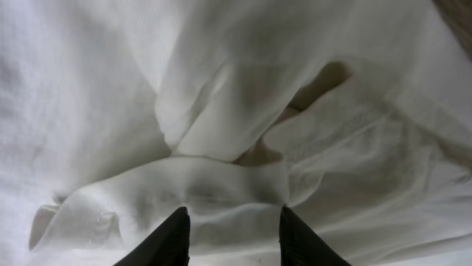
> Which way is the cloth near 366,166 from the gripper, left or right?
To reach the cloth near 366,166, the hand has to go right.
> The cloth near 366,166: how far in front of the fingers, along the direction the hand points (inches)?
Projected onto the approach axis, the distance from the fingertips to the cloth near 366,166 comes to 0.8 in.
